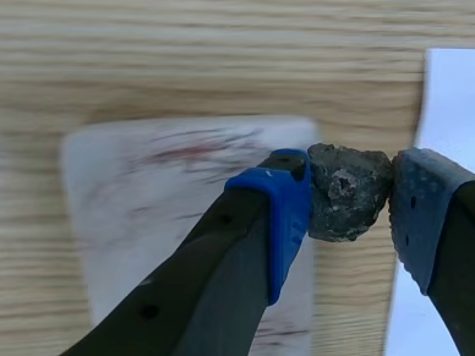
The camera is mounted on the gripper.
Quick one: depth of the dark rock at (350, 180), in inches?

approx. 5.5 inches

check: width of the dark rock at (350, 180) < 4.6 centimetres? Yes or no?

yes

